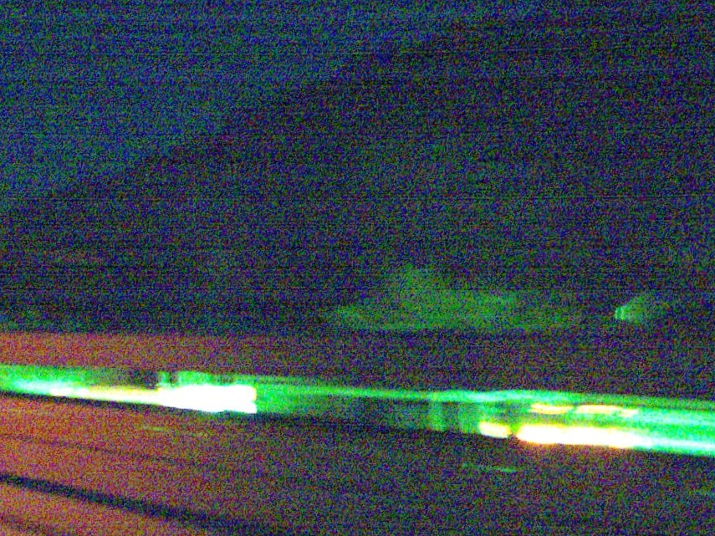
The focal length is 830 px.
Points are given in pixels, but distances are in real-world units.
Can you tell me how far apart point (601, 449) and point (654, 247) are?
75.7 m

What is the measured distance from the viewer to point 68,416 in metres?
22.0

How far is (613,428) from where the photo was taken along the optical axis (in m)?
2.55

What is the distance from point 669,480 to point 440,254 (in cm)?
4682

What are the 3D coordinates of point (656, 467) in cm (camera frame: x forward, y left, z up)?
(225, -74, -49)

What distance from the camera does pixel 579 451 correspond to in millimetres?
2301

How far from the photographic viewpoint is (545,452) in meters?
2.34

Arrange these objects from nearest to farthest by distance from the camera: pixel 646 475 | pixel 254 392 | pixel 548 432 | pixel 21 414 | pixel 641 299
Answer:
1. pixel 646 475
2. pixel 548 432
3. pixel 254 392
4. pixel 21 414
5. pixel 641 299

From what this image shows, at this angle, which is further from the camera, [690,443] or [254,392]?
[254,392]

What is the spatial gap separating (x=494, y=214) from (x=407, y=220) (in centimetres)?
493

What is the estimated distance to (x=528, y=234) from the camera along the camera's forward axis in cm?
4058

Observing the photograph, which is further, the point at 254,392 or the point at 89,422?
the point at 89,422

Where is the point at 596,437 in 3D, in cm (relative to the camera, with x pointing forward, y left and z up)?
(251, -66, -47)

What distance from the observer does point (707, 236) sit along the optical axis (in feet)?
267

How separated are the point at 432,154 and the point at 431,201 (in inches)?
120

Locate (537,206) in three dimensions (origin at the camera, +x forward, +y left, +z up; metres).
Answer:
(42.08, -8.32, 2.78)

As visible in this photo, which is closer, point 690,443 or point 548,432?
point 690,443

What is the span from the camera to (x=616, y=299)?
7552 cm

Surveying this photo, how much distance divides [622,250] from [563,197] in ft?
114

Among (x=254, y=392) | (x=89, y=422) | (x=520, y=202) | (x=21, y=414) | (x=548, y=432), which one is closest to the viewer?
(x=548, y=432)

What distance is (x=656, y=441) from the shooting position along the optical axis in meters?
2.36

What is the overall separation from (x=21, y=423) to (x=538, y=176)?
96.9 ft

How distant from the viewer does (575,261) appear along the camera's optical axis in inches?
1564
